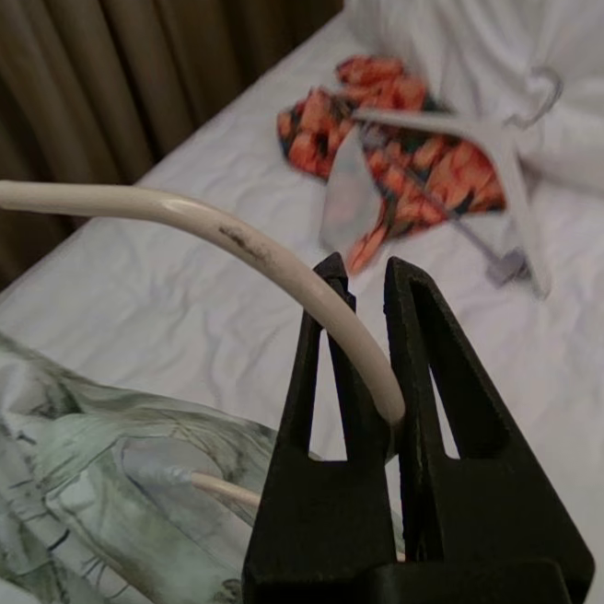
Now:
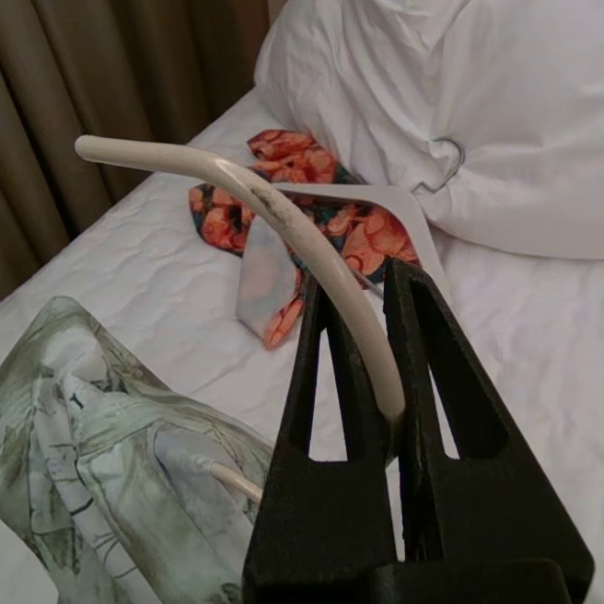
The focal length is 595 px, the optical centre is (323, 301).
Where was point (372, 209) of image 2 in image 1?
[459, 142]
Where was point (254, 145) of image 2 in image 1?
[342, 71]
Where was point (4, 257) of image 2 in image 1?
[93, 173]
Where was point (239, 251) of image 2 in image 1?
[325, 176]
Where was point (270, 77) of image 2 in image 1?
[361, 0]
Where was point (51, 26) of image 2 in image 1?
out of view
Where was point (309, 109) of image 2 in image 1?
[401, 34]
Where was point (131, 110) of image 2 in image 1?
[215, 28]
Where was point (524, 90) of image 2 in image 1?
out of view
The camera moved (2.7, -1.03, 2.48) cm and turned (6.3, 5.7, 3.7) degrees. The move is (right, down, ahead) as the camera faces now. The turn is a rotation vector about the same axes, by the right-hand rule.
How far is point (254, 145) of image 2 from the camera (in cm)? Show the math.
In image 1: (342, 71)
Lens distortion: small
With the camera's turn undone = (342, 71) rotated by (-6.3, -5.7, -3.7) degrees = (271, 144)
Disparity in x = 271 - 254 = 17 px
Pixels from centre = 271 - 323 = -52 px
Depth = (focal length × move right - pixels from centre × move ahead) / disparity = (595 × 2.7 - (-52) × 2.48) / 17 = (1606.5 - (-128.96)) / 17 = 1735.46 / 17 = 102.1 cm
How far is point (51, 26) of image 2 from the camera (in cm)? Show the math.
In image 1: out of view, so can't triangulate
Depth by eye ≈ 138.1 cm
